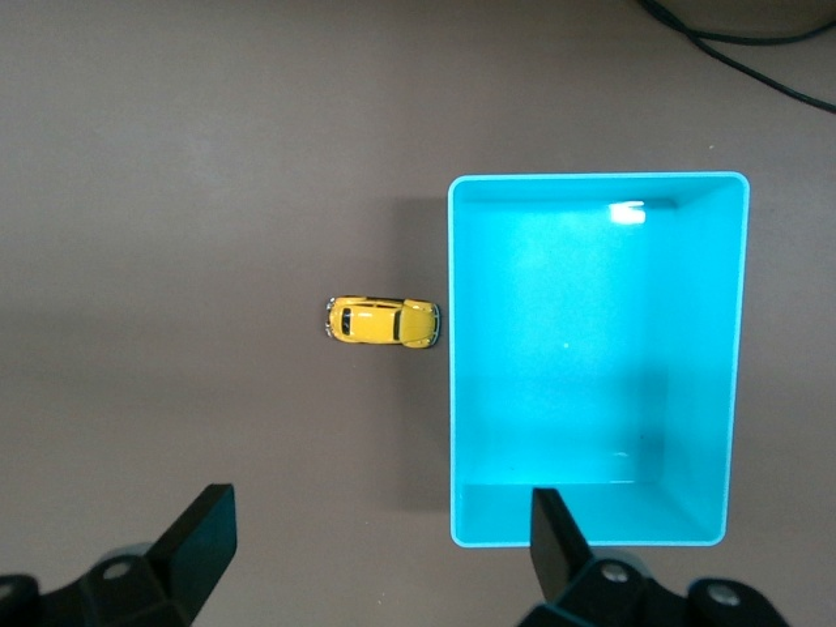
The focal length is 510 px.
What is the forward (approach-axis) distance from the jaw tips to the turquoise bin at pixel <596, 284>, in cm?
35.5 cm
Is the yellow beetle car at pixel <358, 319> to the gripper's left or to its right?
left
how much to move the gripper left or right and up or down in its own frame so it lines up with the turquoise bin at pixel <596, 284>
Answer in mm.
192 mm to the right / 51 mm up
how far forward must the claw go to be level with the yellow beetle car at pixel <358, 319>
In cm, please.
33.1 cm
